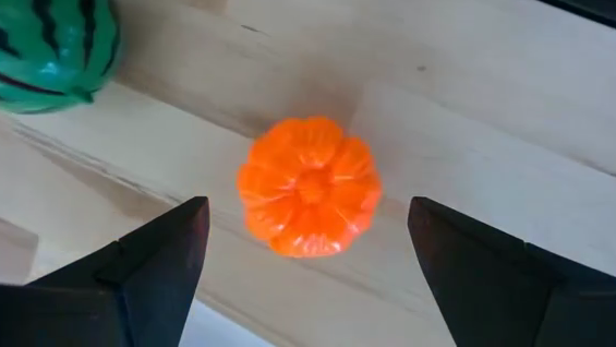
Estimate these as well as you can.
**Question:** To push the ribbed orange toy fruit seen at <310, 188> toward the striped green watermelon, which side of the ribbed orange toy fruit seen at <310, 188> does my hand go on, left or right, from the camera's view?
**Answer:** right

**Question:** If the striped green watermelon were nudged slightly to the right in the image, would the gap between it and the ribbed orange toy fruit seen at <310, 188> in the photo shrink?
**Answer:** yes

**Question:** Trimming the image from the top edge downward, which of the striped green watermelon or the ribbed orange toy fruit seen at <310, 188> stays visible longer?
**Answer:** the ribbed orange toy fruit

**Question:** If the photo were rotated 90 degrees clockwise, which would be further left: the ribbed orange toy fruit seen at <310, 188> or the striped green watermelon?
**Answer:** the ribbed orange toy fruit

